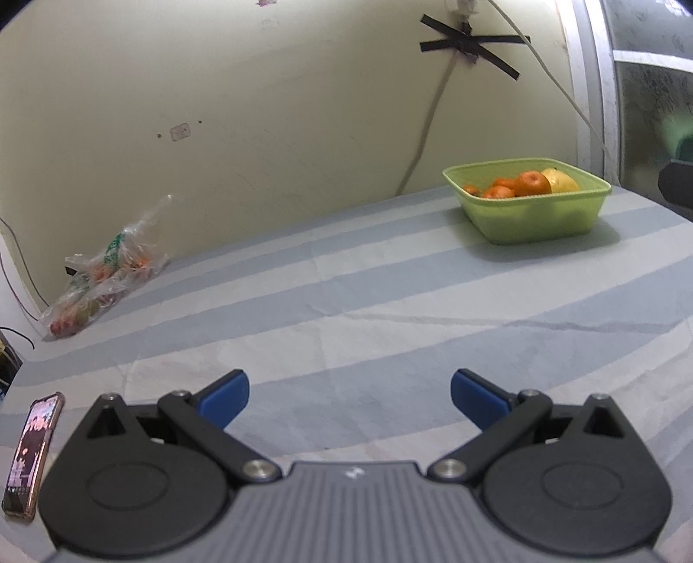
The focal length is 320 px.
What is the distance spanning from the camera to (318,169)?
1.682ft

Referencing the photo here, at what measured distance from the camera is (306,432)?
183mm

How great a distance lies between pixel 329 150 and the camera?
49.7 cm

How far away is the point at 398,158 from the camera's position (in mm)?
520

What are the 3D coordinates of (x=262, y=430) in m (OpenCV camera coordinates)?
(-0.059, 0.085, 0.189)

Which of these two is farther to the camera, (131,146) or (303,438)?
(131,146)

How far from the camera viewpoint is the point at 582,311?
0.669ft

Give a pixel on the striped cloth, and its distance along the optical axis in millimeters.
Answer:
(346, 303), 287 millimeters

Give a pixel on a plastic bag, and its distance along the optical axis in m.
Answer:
(105, 273), 0.455 m

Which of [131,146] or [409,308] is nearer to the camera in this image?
[409,308]

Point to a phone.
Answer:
[32,449]

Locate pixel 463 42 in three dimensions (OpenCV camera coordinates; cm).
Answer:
(18.9, -44.4, 40.4)

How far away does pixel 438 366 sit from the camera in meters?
0.20

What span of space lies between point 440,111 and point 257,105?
30.9 cm

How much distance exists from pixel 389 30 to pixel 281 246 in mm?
405

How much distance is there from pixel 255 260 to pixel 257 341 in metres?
0.19

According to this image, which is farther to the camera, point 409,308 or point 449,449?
point 409,308

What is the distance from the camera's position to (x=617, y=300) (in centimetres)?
20.0

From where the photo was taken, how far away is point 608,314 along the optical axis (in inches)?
7.58

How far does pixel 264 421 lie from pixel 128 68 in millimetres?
601
